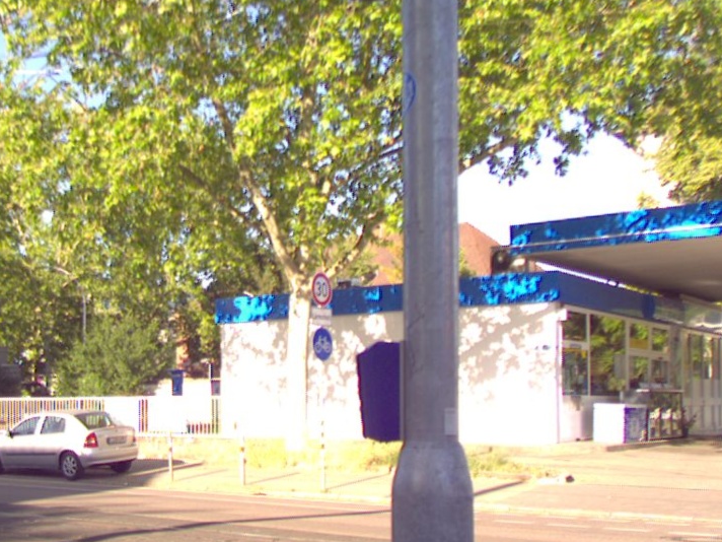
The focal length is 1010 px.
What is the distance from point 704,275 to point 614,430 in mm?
6957

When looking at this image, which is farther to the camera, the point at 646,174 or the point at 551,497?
the point at 646,174

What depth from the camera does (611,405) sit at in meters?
24.9

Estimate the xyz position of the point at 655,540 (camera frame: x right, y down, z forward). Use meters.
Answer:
(3.03, 2.76, 11.17)

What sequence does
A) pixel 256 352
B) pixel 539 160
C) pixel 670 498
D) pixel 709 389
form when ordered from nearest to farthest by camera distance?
pixel 670 498
pixel 539 160
pixel 256 352
pixel 709 389

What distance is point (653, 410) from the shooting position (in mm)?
26444

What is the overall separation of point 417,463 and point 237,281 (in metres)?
41.9

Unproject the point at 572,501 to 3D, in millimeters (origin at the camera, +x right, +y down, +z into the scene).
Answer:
(3128, 3412, 15920)

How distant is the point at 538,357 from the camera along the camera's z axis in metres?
24.1

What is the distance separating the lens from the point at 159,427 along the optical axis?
2455 cm

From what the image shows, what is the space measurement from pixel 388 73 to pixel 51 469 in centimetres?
2027

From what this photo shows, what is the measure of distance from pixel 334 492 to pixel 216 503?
9.83 ft

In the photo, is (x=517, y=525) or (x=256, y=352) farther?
(x=256, y=352)

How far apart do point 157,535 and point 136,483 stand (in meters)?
10.2

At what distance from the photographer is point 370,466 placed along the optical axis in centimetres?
1995

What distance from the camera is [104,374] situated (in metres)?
32.6

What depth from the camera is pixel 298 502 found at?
16.1 meters

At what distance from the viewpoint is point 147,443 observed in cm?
2458

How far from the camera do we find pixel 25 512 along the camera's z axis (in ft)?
39.7

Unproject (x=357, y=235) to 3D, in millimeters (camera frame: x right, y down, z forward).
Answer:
(-138, -668, 20892)

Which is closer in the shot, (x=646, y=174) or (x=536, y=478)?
(x=536, y=478)

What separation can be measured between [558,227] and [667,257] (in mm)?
3603

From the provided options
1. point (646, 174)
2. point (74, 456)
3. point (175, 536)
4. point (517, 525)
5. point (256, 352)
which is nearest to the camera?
point (175, 536)
